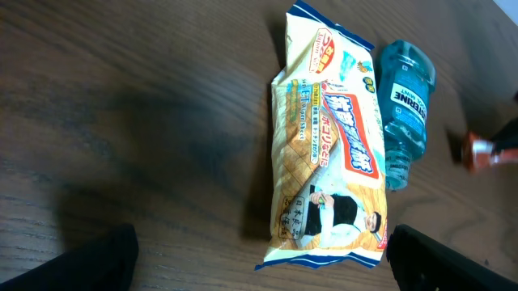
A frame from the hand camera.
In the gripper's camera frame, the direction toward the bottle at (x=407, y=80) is up.
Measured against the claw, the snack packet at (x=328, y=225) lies right.
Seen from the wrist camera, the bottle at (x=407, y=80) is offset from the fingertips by 0.159 m right.
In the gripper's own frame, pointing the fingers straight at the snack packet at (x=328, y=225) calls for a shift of 0.045 m right and 0.049 m down.
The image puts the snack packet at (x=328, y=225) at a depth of 0.171 m.
